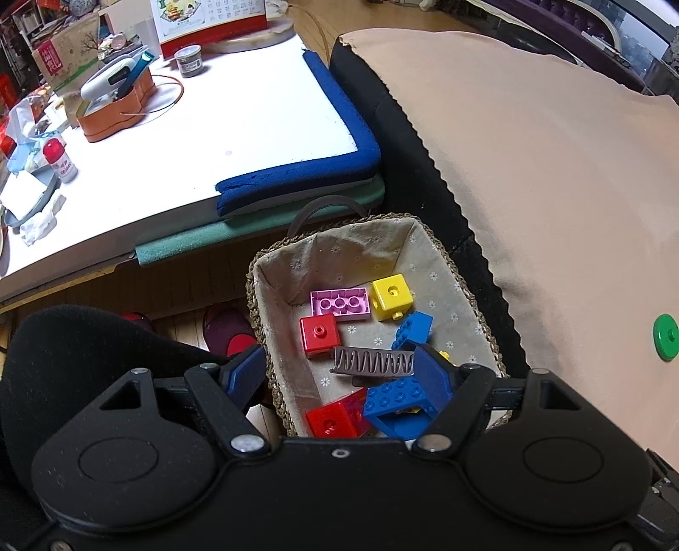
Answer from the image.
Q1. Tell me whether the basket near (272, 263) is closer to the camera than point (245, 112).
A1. Yes

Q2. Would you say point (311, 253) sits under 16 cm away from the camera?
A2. No

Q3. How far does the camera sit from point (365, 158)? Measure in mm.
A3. Point (365, 158) sits about 382 mm away.

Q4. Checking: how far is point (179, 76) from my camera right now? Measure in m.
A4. It's about 0.495 m away.

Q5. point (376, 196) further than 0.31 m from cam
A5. Yes

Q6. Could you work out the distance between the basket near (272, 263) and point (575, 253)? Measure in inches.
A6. That's roughly 11.4 in.

